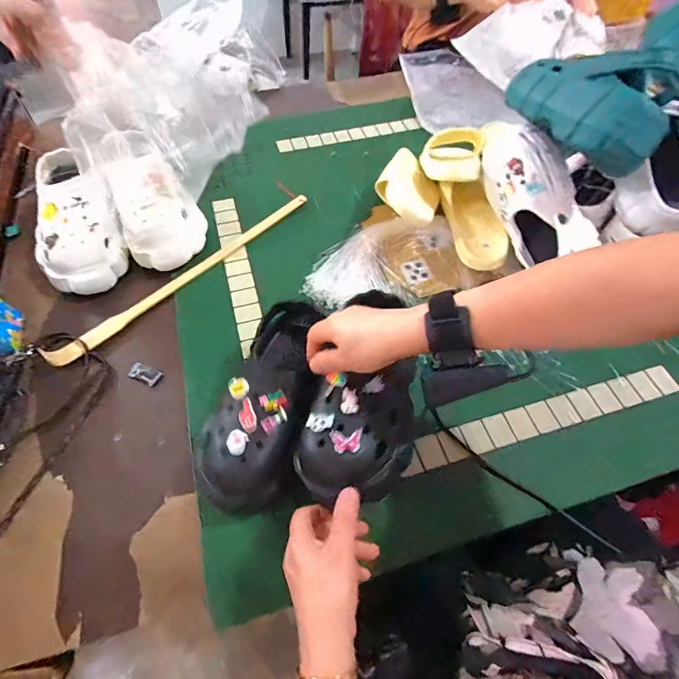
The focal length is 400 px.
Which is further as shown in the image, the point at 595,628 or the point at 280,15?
the point at 280,15

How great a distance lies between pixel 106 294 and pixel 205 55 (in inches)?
31.90

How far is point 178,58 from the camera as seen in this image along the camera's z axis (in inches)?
34.88

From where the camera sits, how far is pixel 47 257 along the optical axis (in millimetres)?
565

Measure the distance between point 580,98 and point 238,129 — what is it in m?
0.478

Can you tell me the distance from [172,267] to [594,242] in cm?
61.6

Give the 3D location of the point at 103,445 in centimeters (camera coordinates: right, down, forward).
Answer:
(-28.8, 12.9, 48.4)

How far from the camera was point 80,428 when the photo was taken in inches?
19.39

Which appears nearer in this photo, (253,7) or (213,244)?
(213,244)

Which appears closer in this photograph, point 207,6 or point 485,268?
point 485,268

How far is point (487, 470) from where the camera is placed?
0.468m

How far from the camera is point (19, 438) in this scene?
19.18 inches

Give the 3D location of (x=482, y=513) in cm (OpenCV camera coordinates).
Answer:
(16.1, 19.5, 44.5)

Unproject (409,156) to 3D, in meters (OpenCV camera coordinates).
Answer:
(0.119, -0.310, 0.673)

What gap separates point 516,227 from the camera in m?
0.569

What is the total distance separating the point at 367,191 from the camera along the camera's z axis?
73.1cm

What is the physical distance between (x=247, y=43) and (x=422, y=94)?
0.515m

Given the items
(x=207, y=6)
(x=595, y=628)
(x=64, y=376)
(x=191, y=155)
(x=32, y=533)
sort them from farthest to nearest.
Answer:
(x=207, y=6) → (x=191, y=155) → (x=64, y=376) → (x=32, y=533) → (x=595, y=628)

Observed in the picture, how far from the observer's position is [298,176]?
75.3 centimetres

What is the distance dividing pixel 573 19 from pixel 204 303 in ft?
3.050

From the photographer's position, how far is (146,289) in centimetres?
61.0

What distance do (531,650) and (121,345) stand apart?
1.846ft

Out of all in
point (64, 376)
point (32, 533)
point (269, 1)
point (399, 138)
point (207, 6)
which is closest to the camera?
point (32, 533)
